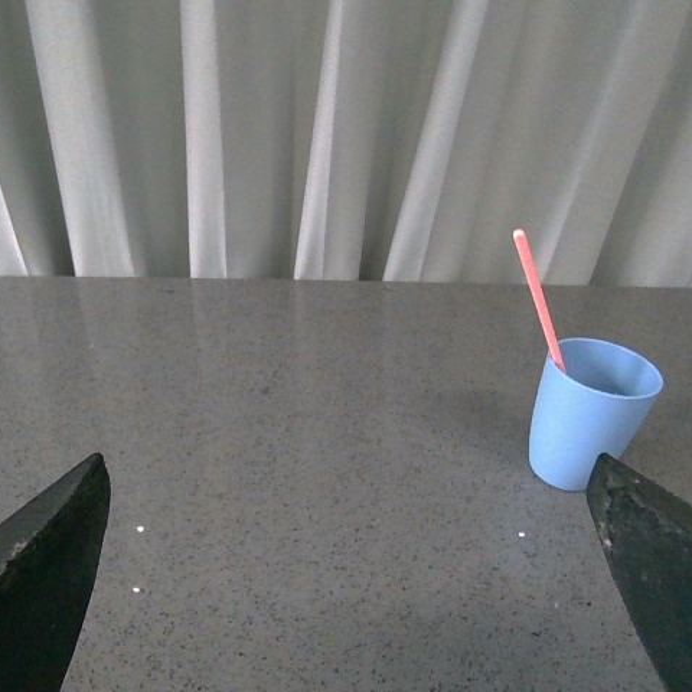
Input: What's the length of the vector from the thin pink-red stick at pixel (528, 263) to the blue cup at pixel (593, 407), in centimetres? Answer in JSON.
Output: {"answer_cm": 11.3}
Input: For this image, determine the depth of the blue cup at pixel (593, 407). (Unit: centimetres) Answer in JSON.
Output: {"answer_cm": 38.9}
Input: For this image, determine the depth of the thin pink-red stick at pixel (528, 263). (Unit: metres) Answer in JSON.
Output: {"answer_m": 0.360}
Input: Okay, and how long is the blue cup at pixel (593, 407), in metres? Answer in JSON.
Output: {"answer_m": 0.116}
